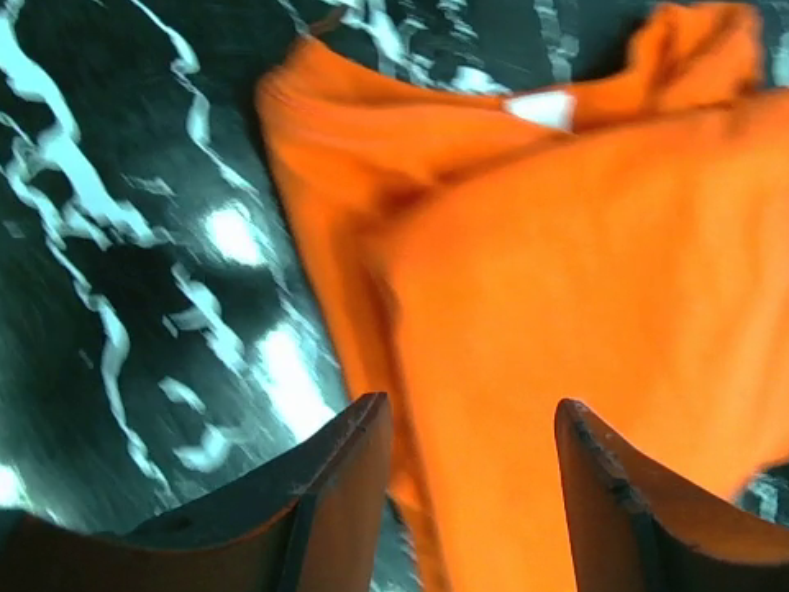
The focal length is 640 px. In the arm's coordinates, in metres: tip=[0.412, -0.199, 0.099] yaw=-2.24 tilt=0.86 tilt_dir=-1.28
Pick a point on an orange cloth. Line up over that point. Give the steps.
Orange cloth: at (506, 266)
Going straight down, the gripper lands at: (339, 349)
Error right in the picture ≈ 0.047 m
Error up in the picture ≈ 0.029 m
Picture right, in the arm's axes = (cos(yaw), sin(yaw)) = (cos(-2.24), sin(-2.24)) = (-0.620, -0.784)
Picture up, in the arm's axes = (-sin(yaw), cos(yaw)) = (0.784, -0.620)
Move = error right × picture right + error up × picture up = 0.047 × (-0.620, -0.784) + 0.029 × (0.784, -0.620) = (-0.006, -0.055) m
Target = tip + move = (0.412, -0.199) + (-0.006, -0.055) = (0.406, -0.254) m
Length of the move = √((-0.006)² + (-0.055)²) = 0.055 m
Lined up before the move (within 0.02 m)? 0.055 ≥ 0.02, so no
